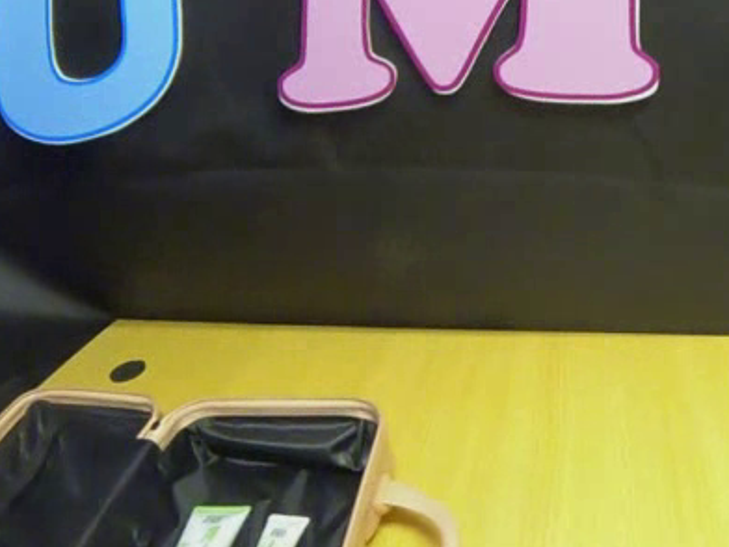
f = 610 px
> From where the camera sits, does pixel (361, 542) lie nearer than pixel (625, 175)?
Yes
> Work out how far pixel (283, 205) is from the camera's viewpoint. Give it in cm.
Looks like 66.4 centimetres.
> Estimate depth: pixel (681, 497). Give it in cm.
About 41.4 centimetres from the camera.
> Which is the closer of the two, pixel (132, 270) or pixel (569, 229)?
Pixel (569, 229) is nearer.
> Find the depth of pixel (270, 159). Give it in cm.
Approximately 63.5 centimetres.
> What is the true 3D distance from pixel (132, 270) to pixel (283, 205) (cm)?
About 27.4 centimetres, straight-line.
> Let me check the distance from pixel (270, 159) to pixel (569, 229). Give it in cm.
About 33.1 centimetres, straight-line.
